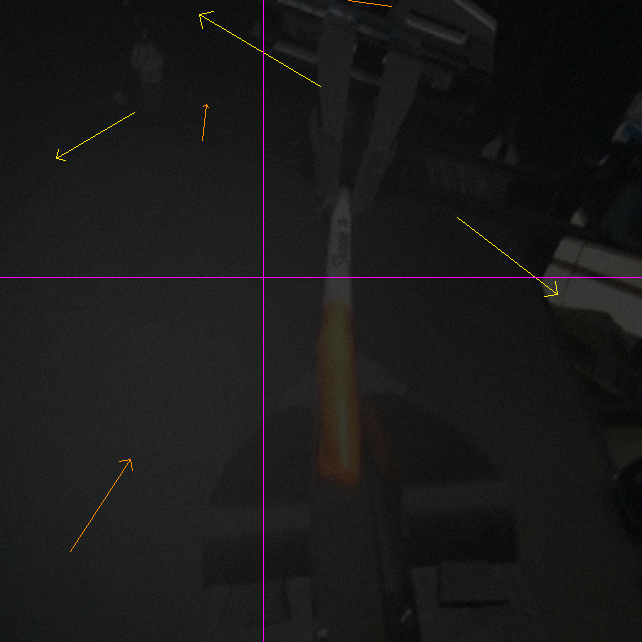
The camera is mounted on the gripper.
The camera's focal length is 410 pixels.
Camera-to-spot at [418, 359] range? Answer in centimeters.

It's roughly 51.2 cm from the lens.

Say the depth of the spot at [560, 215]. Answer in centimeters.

Maybe 93.9 cm.

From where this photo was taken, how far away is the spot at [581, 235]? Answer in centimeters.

78.2 cm from the camera.

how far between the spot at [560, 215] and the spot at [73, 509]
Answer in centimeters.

Somewhere around 102.5 cm.

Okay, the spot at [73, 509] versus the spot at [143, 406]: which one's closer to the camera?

It's the spot at [73, 509].

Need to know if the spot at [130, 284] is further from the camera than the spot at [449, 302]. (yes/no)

no

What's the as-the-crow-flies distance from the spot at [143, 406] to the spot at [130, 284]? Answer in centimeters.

Close to 14.7 cm.

